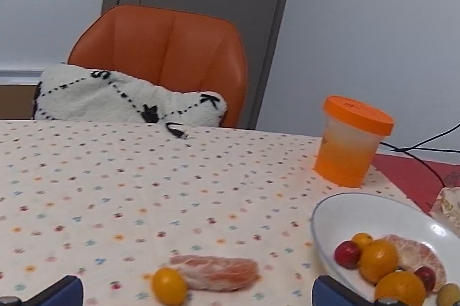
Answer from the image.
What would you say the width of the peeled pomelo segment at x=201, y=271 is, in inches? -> 1.0
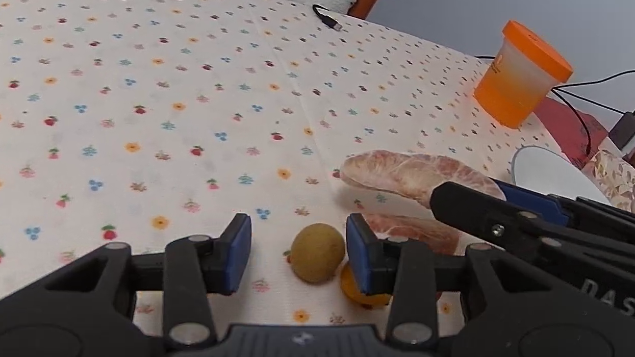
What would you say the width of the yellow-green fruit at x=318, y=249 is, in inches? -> 1.0
